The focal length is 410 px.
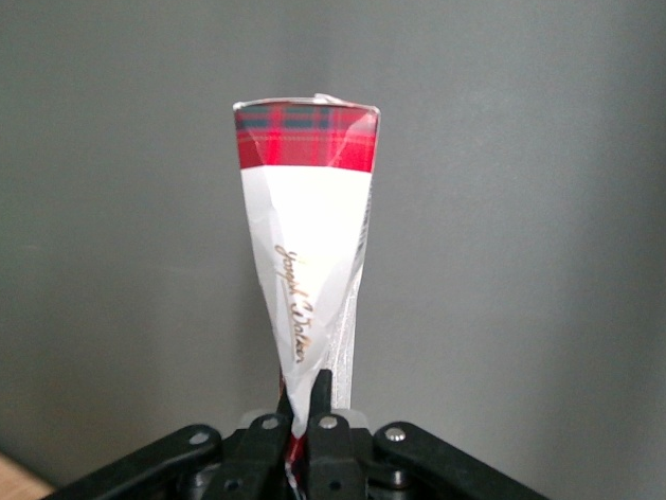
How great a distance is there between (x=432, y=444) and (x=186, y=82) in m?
0.433

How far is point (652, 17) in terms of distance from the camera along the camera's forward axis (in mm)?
394

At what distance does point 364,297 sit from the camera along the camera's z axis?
423mm

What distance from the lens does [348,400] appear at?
392 mm

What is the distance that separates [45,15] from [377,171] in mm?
386

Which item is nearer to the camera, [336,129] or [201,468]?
[201,468]

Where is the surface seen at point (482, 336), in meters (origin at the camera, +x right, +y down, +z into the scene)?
(0.153, 0.088, 0.416)

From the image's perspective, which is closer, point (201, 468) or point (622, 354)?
point (201, 468)

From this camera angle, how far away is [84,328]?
1.469ft

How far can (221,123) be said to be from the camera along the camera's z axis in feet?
1.404

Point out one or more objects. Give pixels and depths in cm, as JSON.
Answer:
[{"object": "box", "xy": [307, 240], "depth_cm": 12.4}]

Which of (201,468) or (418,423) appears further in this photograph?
(418,423)

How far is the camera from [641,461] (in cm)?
40.9

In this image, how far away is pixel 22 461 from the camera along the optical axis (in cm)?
45.9

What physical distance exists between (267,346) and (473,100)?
328 millimetres

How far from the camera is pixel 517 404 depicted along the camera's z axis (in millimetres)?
416

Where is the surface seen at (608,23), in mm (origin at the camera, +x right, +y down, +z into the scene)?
(266, -218, 396)

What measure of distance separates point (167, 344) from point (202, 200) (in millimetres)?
159
